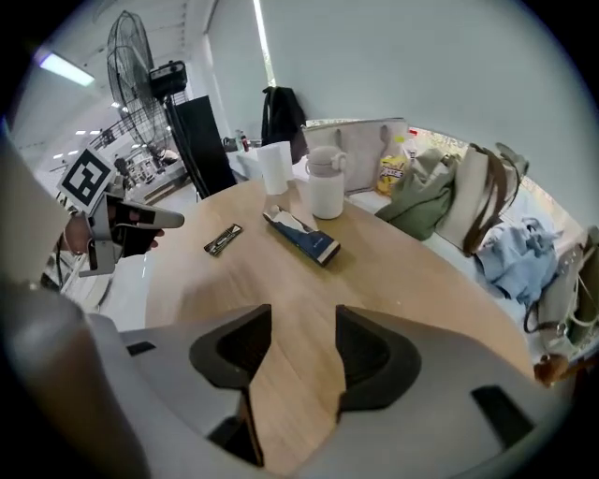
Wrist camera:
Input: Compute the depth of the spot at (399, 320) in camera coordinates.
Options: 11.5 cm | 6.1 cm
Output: 6.1 cm
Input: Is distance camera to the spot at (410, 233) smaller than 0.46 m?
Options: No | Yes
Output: Yes
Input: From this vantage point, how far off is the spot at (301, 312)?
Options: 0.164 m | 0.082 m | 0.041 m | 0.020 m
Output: 0.164 m
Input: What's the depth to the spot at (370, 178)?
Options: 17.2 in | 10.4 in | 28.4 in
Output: 17.2 in
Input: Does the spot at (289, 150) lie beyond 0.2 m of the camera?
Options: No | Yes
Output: Yes
